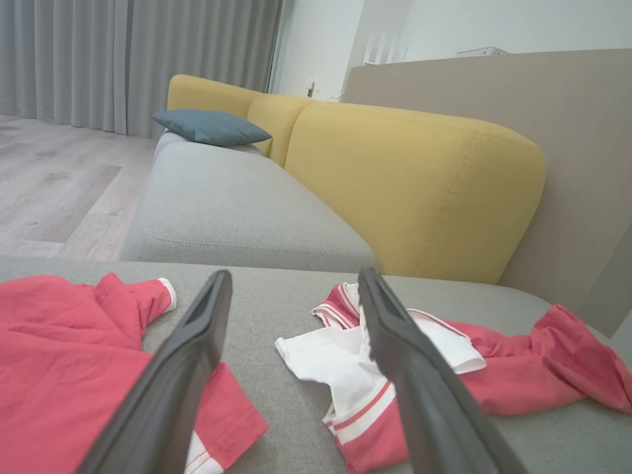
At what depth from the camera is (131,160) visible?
2342 mm

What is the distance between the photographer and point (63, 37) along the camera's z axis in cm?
272.4

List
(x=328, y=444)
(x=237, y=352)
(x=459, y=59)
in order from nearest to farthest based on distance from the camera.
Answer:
1. (x=328, y=444)
2. (x=237, y=352)
3. (x=459, y=59)

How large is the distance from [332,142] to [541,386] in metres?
1.011

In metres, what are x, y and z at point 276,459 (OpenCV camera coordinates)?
(-0.027, 0.154, 0.212)

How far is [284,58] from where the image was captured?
3.028 metres

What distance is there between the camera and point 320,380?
26.3cm

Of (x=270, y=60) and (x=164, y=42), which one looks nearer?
(x=164, y=42)

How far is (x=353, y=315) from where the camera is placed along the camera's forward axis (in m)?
0.377

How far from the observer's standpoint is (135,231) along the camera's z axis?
0.608 m

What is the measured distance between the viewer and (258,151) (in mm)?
1862

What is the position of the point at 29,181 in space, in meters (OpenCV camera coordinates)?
(-1.430, -0.283, 1.482)

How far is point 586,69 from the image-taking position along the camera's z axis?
761mm

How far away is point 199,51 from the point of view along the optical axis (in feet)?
10.447

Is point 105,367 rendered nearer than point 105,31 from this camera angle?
Yes

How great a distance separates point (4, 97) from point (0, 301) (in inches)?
151.63

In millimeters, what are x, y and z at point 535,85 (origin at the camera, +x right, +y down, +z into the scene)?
(570, -393, 870)

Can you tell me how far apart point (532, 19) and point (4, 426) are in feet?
5.377

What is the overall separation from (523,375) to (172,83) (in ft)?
9.628

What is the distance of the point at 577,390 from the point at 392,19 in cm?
199.3

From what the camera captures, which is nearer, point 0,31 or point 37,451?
point 37,451

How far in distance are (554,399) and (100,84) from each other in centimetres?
387.0

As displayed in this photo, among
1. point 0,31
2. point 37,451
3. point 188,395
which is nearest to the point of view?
point 188,395
